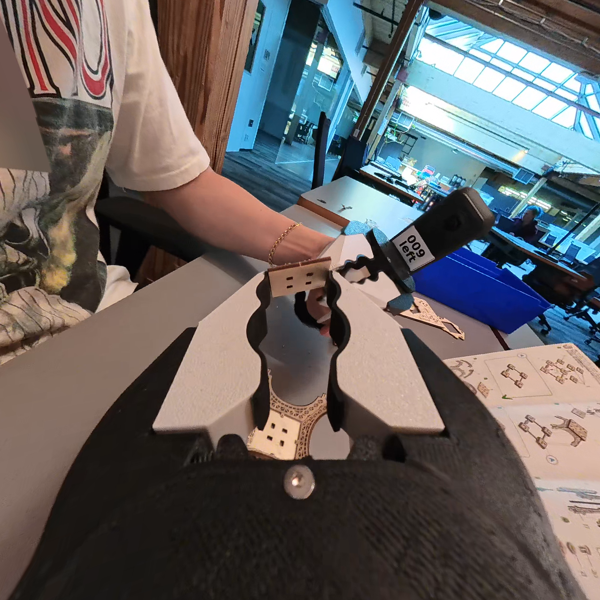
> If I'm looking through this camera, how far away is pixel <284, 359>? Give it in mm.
295 mm
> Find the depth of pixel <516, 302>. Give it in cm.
58.0 cm
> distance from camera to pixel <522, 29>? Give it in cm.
351.7 cm
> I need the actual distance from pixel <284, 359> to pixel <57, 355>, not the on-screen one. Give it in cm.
19.5 cm
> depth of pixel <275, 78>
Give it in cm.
465.7 cm
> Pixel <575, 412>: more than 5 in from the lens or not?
yes
